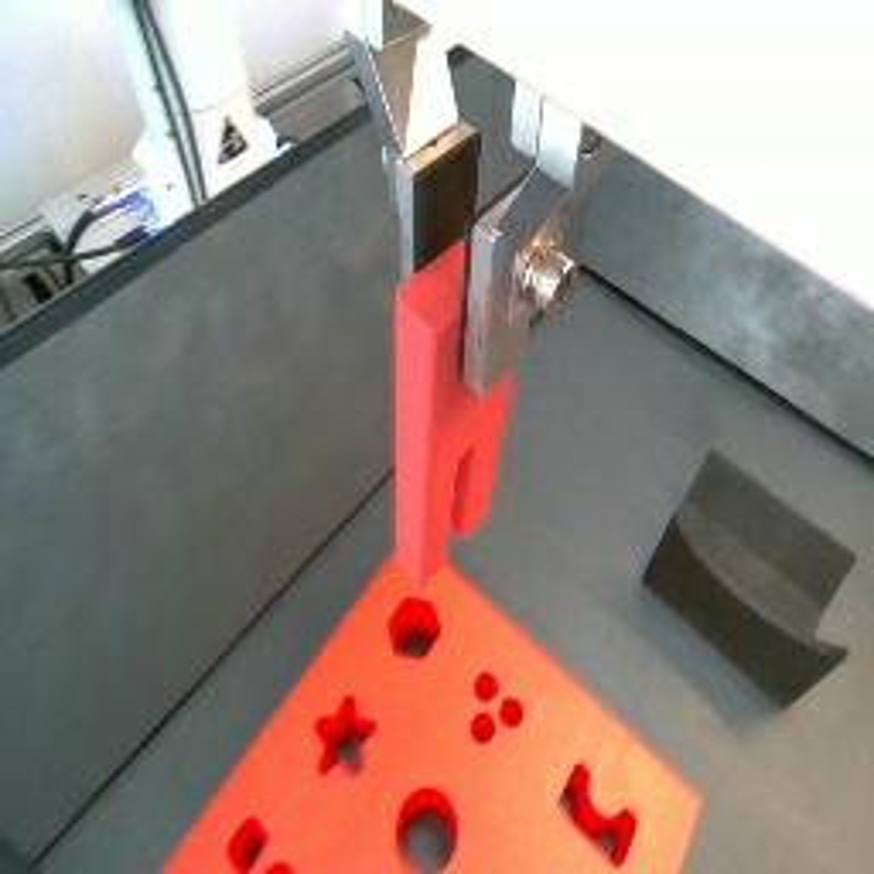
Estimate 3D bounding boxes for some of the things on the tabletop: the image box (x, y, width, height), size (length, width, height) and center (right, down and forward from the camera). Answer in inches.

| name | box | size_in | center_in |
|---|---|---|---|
| black curved block | [645, 451, 209, 252] | [4.7, 4.3, 2.6] | [9.7, 2.9, 16.4] |

